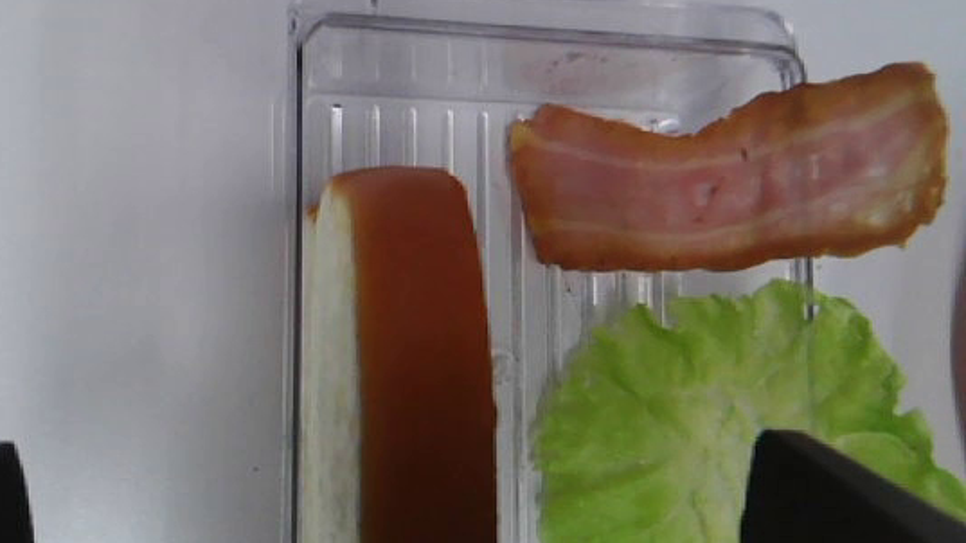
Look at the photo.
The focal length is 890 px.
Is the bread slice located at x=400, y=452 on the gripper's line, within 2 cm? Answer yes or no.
Yes
